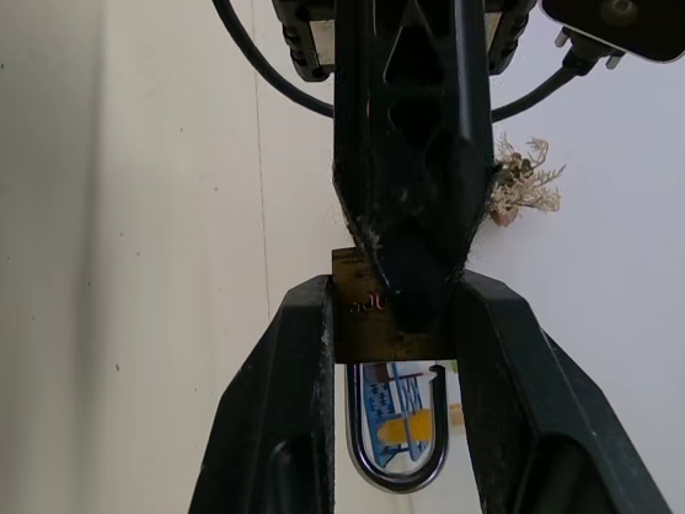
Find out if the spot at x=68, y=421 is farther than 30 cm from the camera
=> no
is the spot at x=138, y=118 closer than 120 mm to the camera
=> no
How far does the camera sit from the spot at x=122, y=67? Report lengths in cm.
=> It's roughly 26.0 cm from the lens.
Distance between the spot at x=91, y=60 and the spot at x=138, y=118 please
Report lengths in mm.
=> It comes to 37 mm.
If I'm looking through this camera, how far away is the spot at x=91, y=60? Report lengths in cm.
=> Approximately 23.9 cm.
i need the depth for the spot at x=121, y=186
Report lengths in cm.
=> Close to 24.2 cm.
